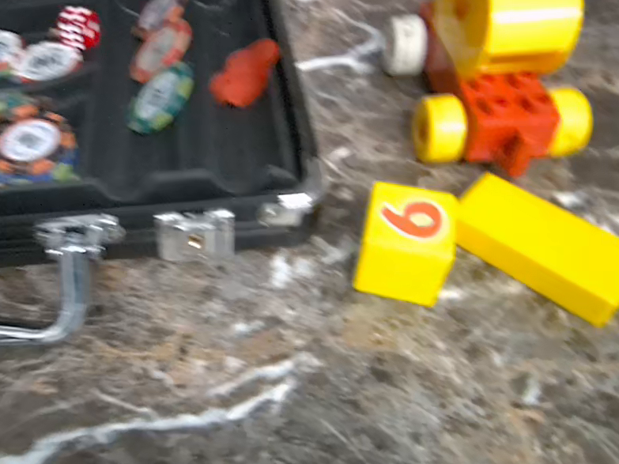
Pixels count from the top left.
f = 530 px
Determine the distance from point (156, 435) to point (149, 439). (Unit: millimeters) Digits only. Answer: 3
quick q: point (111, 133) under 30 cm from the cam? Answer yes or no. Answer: Yes.
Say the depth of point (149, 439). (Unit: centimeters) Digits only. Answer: 17.0
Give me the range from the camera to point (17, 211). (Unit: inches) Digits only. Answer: 7.4
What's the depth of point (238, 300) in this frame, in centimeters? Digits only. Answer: 21.0
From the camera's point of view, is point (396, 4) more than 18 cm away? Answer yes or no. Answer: Yes.
